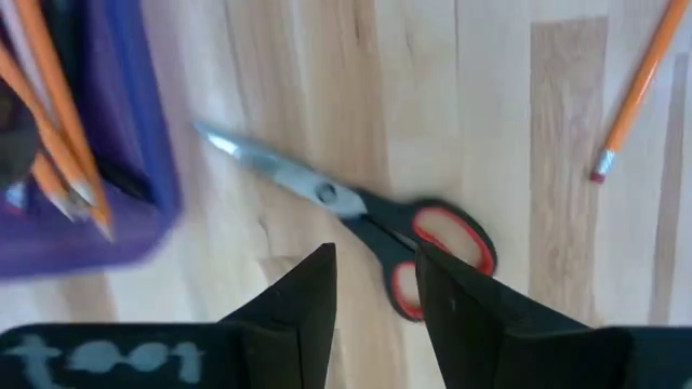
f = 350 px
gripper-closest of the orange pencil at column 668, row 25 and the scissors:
the scissors
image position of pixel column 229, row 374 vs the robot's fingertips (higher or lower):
lower
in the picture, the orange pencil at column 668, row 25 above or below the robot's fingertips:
above
